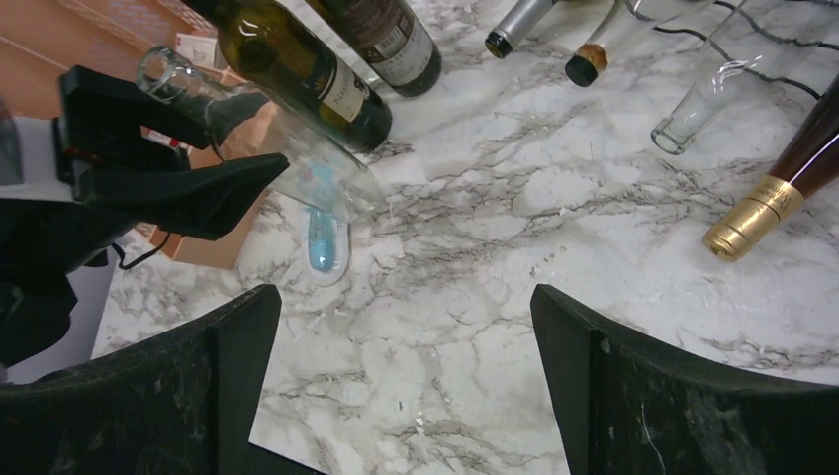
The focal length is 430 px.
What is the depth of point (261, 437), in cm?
51.8
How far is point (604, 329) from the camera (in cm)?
10.0
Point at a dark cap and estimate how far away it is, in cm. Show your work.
Location: (581, 71)
Opposite edges: (569, 60), (592, 83)
Size in the image = √((592 - 569)² + (83 - 60)²) = 33 px
Actual size ≈ 2.7 cm
Depth = focal length × actual size / size in the image = 430 × 2.7 / 33 = 35.2 cm
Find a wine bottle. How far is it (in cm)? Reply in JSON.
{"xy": [377, 25], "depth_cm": 40.4}
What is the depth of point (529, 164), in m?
0.44
